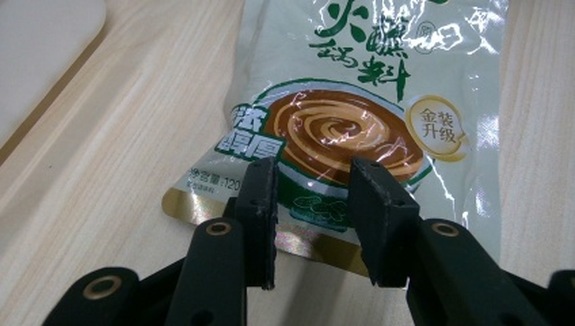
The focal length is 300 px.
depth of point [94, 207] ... 0.12 m
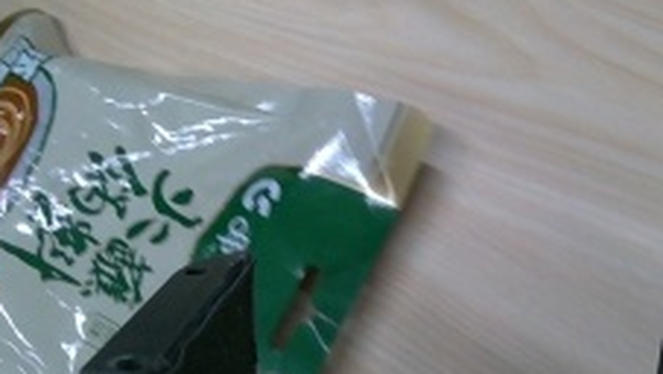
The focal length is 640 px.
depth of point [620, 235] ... 0.16 m
